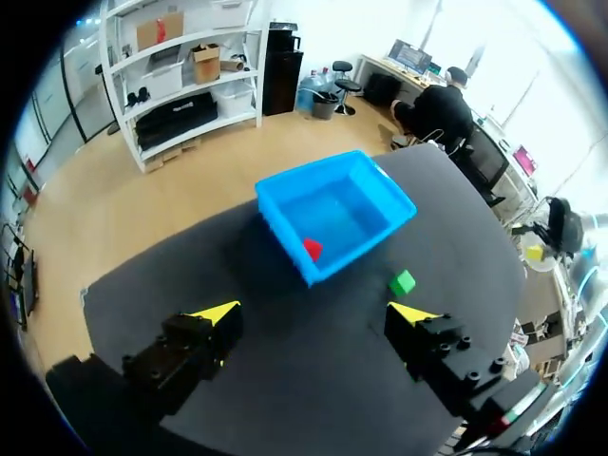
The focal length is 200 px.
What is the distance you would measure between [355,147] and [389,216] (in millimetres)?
1494

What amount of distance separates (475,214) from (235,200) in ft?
3.998

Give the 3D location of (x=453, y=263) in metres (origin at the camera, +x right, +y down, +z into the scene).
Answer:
(0.320, 0.071, 0.370)

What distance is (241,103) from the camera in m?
1.311

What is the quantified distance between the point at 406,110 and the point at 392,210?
1704mm

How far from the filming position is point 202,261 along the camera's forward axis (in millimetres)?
283

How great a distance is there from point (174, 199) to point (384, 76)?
269.9 cm

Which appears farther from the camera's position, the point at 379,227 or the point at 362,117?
the point at 362,117

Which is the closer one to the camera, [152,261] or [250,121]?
[152,261]

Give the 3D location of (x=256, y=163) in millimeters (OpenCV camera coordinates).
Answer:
(-402, -493, 1340)

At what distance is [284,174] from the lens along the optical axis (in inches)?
11.59

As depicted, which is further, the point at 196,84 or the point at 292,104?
the point at 292,104

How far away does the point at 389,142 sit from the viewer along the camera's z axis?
183.6 centimetres

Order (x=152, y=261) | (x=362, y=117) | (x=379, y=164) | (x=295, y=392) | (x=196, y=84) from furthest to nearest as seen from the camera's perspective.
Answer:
(x=362, y=117) → (x=196, y=84) → (x=379, y=164) → (x=152, y=261) → (x=295, y=392)

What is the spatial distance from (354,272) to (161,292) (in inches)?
12.73

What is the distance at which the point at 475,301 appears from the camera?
1.089 ft

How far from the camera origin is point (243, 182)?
1240 millimetres

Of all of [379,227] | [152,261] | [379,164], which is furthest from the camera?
[379,164]

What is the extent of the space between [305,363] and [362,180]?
0.349 m

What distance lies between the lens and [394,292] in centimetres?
31.2

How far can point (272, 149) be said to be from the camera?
1442 millimetres

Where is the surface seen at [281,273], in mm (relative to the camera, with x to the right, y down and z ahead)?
(-48, 62, 300)

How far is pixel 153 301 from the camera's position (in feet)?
0.757
